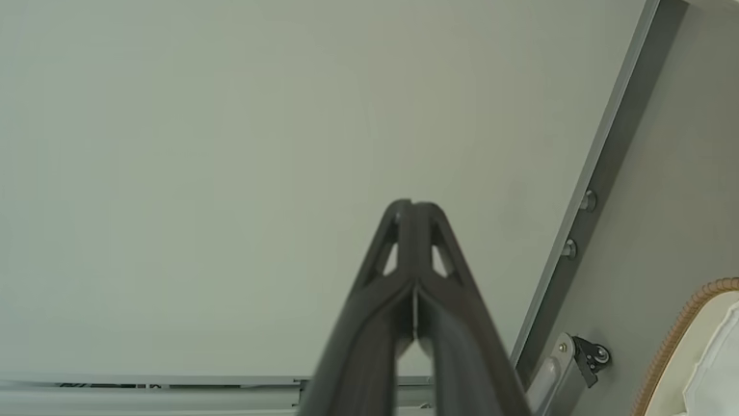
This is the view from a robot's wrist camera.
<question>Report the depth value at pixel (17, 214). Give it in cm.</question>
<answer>Its depth is about 68.1 cm.</answer>
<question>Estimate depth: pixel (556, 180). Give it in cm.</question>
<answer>The camera is 72.0 cm from pixel (556, 180).</answer>
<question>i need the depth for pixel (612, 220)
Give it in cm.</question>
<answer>Close to 75.6 cm.</answer>
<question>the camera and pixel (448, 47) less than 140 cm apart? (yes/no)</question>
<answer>yes</answer>
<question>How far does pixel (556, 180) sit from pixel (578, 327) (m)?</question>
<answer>Roughly 0.295 m.</answer>
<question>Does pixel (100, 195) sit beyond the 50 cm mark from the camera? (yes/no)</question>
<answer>yes</answer>
